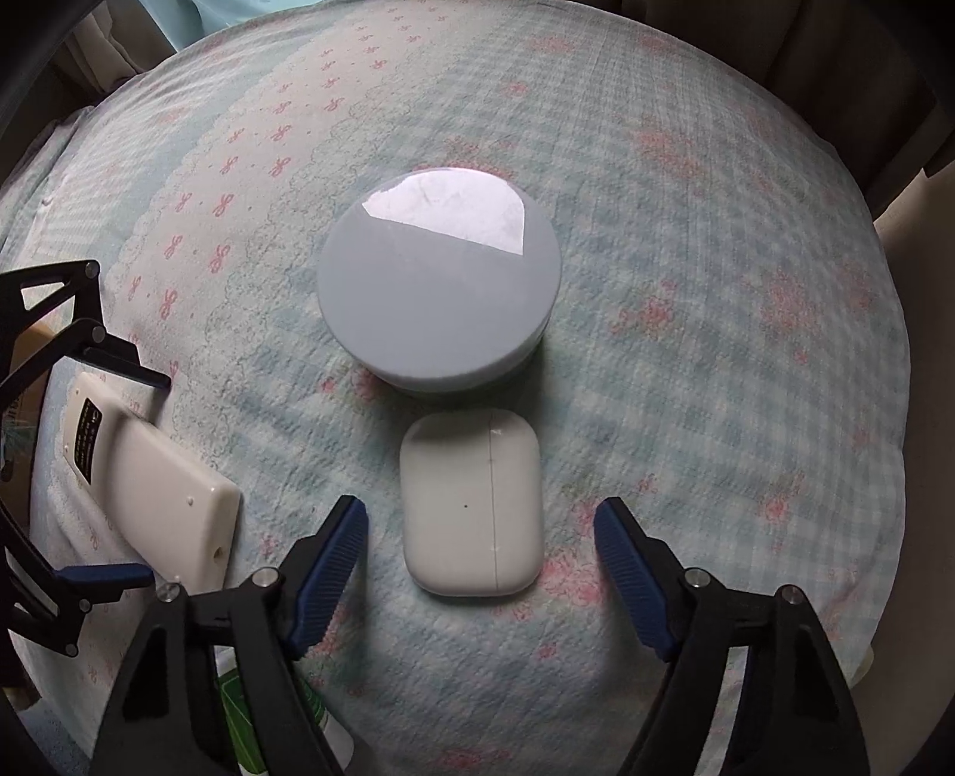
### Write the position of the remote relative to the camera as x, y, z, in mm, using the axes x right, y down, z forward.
[-110, 41, 100]

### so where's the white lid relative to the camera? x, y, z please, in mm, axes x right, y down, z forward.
[-8, -33, 88]

